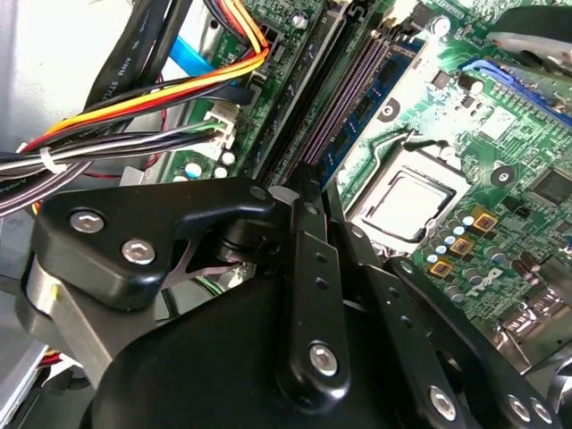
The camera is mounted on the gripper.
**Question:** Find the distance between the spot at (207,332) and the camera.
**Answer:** roughly 6.9cm

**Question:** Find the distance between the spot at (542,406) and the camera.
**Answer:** roughly 8.6cm

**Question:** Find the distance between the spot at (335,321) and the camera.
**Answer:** roughly 7.7cm

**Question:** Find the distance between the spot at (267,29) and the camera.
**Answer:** roughly 12.2cm

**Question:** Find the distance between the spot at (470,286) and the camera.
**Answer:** roughly 22.5cm

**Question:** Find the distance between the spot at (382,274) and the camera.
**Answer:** roughly 10.5cm

